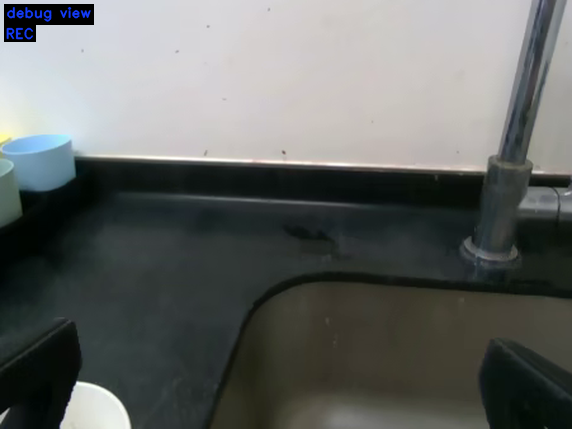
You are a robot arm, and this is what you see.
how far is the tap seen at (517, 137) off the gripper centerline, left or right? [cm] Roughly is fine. right by 20
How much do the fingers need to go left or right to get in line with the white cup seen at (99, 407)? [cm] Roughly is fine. left by 8
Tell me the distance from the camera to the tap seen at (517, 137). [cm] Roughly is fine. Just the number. 36
